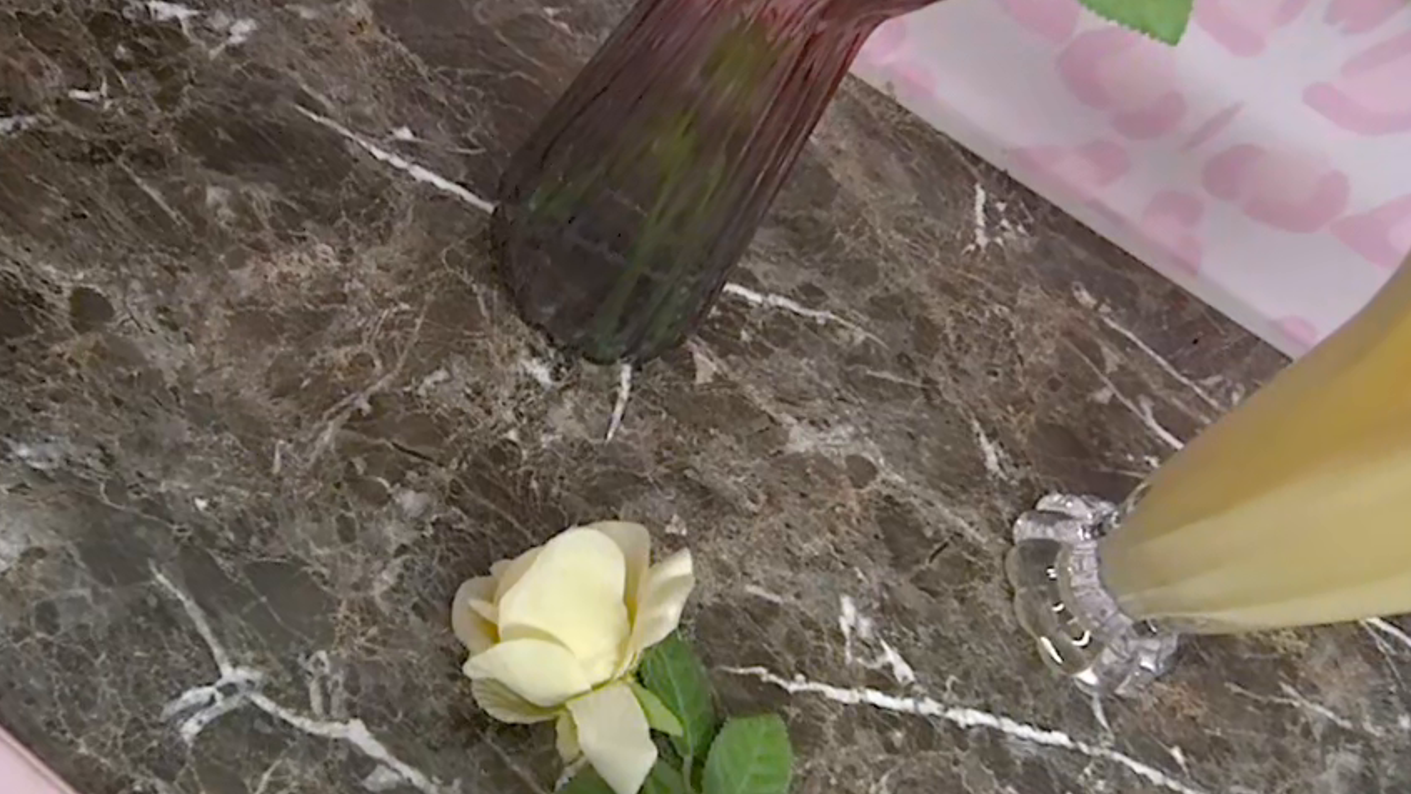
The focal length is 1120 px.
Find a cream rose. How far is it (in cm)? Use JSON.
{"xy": [574, 604], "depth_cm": 37.6}
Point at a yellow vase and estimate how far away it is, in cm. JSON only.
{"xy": [1385, 486], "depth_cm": 35.8}
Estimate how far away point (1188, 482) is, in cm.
44.2
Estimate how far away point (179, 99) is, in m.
0.451
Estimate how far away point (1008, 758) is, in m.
0.478
